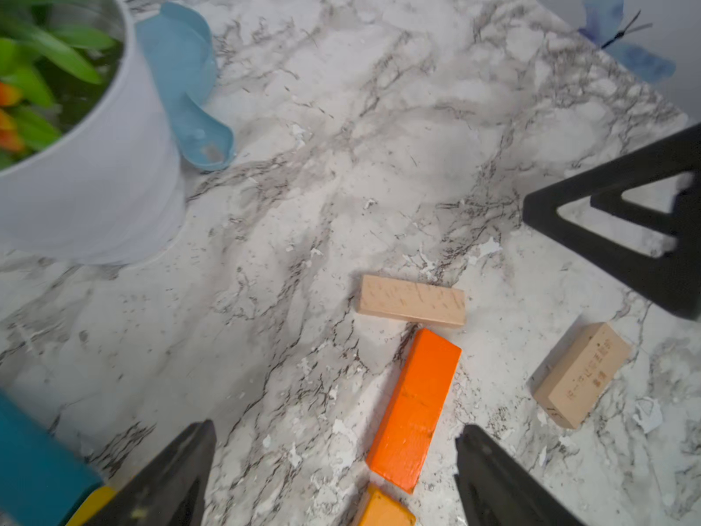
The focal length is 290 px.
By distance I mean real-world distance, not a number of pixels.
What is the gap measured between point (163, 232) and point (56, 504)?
0.152 m

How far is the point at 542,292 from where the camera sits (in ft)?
0.813

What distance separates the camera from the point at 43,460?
0.487 ft

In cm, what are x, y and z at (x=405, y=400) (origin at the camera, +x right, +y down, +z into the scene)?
(3.4, 8.3, 19.1)

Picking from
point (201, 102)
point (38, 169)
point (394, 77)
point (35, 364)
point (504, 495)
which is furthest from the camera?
point (394, 77)

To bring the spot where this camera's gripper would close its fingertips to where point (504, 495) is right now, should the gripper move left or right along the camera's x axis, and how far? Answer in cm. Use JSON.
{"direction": "right", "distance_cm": 4.2}

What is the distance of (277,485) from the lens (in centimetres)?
17.7

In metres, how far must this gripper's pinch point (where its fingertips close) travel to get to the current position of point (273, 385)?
0.113

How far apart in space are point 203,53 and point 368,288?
236mm

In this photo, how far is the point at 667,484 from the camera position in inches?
8.45

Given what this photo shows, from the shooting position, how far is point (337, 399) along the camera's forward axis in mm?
199

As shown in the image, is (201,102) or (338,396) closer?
(338,396)

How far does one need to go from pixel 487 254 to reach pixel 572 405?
0.111 meters

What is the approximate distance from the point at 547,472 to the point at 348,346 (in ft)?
0.501

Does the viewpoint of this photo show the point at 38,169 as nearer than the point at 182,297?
Yes

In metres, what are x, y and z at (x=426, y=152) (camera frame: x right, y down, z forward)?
(0.068, -0.093, 0.276)

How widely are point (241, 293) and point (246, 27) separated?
25.7cm

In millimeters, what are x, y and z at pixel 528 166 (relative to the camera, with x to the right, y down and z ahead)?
(163, -84, 288)

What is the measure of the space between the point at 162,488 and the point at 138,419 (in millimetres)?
150

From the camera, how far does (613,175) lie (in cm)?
13.3

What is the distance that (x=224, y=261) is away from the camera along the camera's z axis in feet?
0.706

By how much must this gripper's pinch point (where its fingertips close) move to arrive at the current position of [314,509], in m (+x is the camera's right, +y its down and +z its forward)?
(-0.016, 0.089, 0.083)

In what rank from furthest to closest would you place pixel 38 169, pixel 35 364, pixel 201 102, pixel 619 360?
1. pixel 201 102
2. pixel 619 360
3. pixel 35 364
4. pixel 38 169

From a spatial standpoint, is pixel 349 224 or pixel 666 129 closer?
pixel 349 224

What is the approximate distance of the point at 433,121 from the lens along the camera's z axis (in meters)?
0.289

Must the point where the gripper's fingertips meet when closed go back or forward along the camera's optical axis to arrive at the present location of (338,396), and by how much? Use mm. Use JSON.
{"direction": "forward", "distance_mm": 105}

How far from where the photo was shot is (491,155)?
286 millimetres
